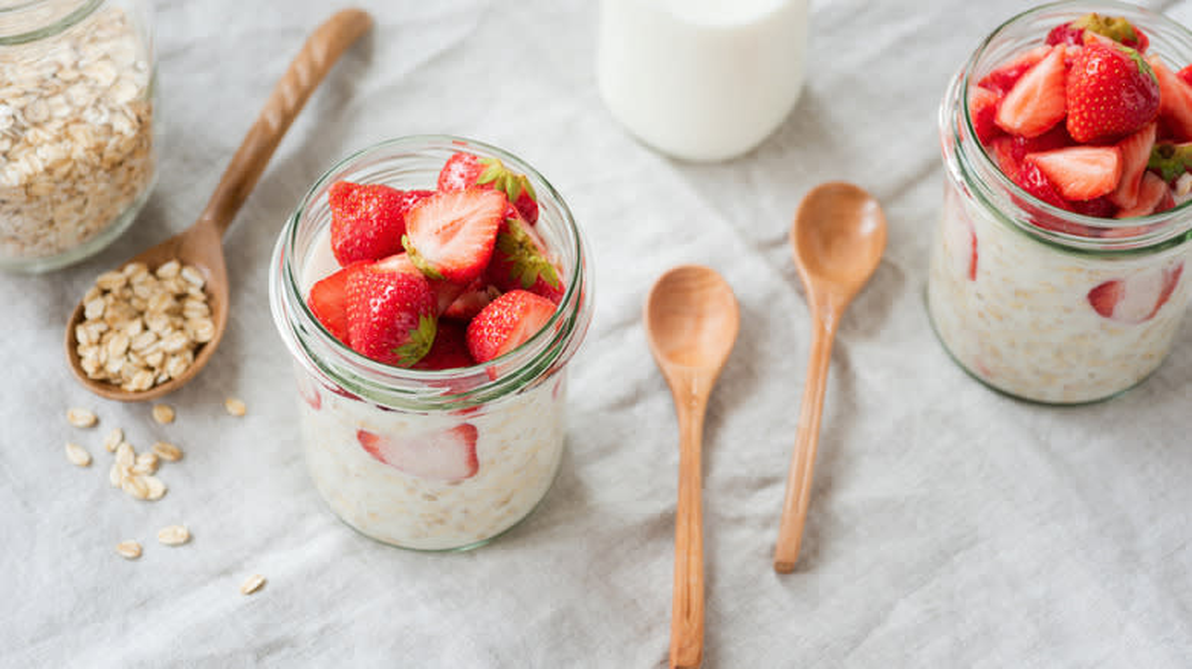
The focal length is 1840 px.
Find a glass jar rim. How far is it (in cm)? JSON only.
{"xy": [433, 382], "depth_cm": 49.4}
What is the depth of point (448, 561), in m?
0.588
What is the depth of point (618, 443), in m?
0.617
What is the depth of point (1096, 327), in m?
0.577
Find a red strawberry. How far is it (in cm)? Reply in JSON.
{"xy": [427, 452], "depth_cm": 52.9}
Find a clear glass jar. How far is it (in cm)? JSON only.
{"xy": [416, 411], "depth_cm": 50.7}
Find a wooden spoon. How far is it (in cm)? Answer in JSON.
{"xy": [234, 196], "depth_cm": 63.9}
